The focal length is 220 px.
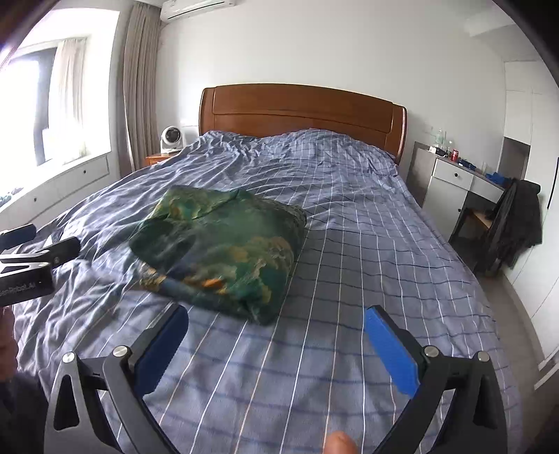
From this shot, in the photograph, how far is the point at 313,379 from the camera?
0.232 metres

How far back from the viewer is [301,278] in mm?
391

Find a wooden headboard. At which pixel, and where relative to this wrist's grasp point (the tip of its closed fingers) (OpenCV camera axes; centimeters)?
[300, 111], offset (22.7, -110.6, 142.8)

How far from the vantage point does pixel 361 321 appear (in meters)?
0.311

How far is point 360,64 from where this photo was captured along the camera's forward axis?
128.7 cm

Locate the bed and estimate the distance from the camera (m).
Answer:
(367, 244), 0.513 m

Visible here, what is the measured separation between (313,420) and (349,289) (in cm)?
24.0

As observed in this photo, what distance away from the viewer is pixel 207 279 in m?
0.322

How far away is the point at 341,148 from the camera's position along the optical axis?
1.319 m

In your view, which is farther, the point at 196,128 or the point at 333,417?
the point at 196,128

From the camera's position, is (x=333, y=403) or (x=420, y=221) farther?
(x=420, y=221)

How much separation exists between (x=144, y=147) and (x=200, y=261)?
2330 millimetres

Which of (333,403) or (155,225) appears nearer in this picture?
(333,403)

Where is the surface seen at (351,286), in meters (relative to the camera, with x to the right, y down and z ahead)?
(0.146, 0.083, 0.378)

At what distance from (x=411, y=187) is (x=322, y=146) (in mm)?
968

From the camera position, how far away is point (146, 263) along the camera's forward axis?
1.050 ft

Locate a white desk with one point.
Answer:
(457, 185)

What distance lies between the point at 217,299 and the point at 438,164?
1.710 meters

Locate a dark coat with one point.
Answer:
(517, 223)

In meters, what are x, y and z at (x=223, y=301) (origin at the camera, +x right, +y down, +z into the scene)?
(-0.075, 0.092, 0.315)

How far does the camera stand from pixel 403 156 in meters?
1.644
